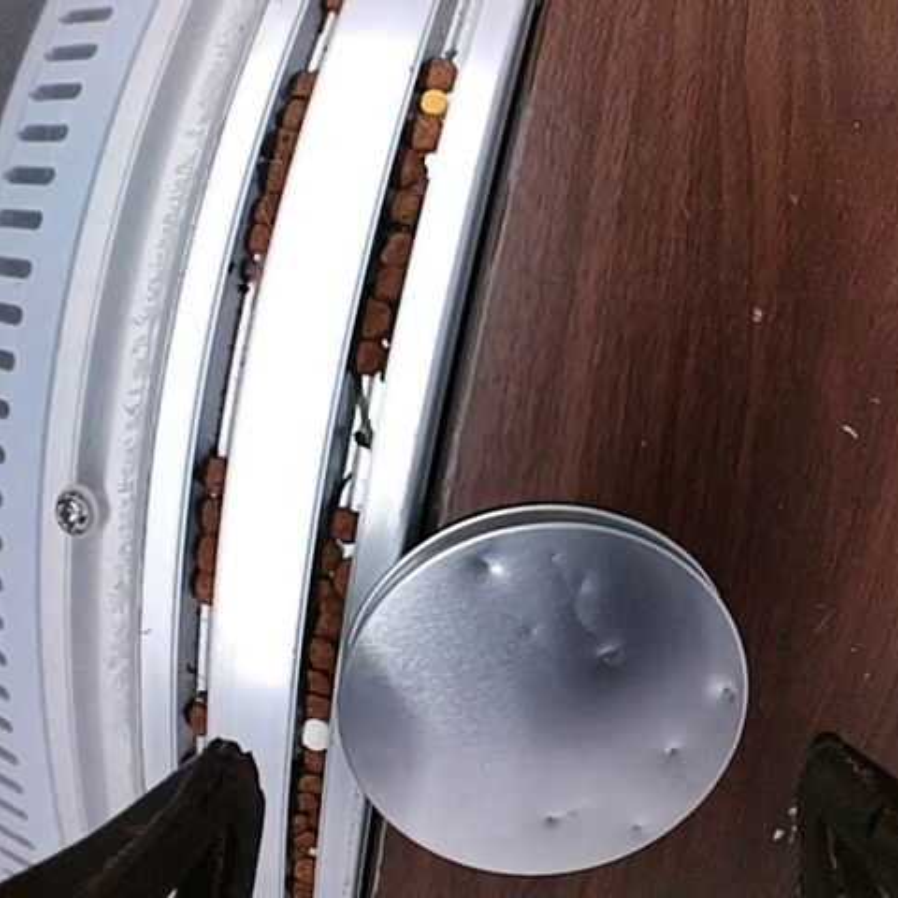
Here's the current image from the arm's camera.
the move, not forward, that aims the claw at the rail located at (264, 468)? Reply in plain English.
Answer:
The offset is 5.3 cm left and 3.3 cm up.
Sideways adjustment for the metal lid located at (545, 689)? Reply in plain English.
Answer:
It's 0.4 cm right.
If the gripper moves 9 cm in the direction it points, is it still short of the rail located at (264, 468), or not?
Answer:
nope
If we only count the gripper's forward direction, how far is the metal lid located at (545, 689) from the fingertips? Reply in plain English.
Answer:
I'd say 2.3 cm.
